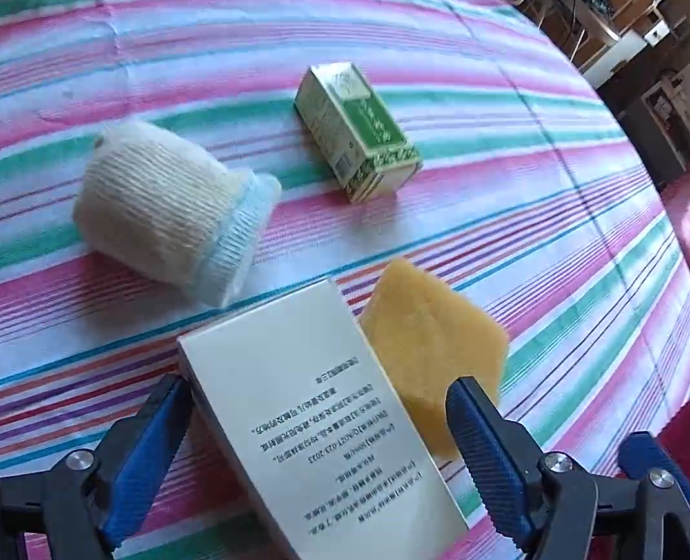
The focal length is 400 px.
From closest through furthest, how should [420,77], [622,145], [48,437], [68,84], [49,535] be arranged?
[49,535] < [48,437] < [68,84] < [420,77] < [622,145]

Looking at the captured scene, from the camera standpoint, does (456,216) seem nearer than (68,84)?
No

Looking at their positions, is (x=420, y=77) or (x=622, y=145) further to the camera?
(x=622, y=145)

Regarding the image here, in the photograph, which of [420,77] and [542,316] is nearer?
[542,316]

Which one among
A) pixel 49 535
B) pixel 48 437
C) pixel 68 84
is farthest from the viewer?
pixel 68 84

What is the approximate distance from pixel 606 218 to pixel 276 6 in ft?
1.11

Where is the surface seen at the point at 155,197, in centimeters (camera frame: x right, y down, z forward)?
(-6.1, -2.7, 11.7)

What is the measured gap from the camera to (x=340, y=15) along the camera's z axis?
258 millimetres

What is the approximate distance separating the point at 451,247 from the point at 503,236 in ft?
0.16

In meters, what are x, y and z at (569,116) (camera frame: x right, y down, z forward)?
(0.255, -0.180, 0.365)

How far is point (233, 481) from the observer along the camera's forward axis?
13.1 cm

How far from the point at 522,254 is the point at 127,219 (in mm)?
224

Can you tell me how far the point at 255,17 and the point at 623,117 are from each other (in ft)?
7.96

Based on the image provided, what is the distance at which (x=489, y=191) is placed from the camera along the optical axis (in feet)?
0.81

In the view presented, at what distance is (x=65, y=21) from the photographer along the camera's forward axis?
0.16 metres

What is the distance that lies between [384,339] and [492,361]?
4.9 centimetres

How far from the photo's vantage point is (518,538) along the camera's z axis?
65mm

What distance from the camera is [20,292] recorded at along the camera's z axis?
119 millimetres

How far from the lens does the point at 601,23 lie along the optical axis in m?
1.04

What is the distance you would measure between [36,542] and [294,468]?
0.11 m

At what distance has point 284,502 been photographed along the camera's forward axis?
9.0 centimetres

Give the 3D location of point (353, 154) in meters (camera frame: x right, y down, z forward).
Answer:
(0.005, -0.059, 0.181)

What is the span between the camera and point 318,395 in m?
0.10
